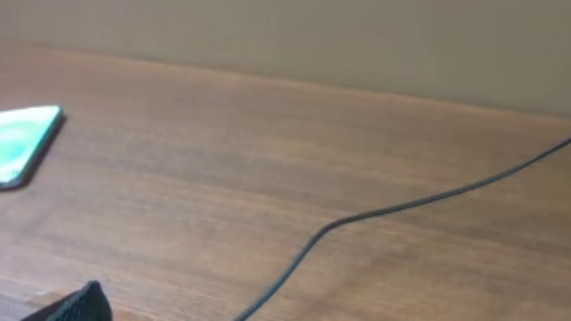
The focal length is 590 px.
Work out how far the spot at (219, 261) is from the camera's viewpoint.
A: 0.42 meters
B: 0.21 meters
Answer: A
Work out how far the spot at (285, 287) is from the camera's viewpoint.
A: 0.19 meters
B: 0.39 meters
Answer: B
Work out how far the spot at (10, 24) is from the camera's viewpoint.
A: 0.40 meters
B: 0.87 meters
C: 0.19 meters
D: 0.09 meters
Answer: B
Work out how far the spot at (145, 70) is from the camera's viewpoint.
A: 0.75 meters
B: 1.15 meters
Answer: A
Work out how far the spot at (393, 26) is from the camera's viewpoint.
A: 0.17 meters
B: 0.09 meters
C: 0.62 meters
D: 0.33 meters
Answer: C
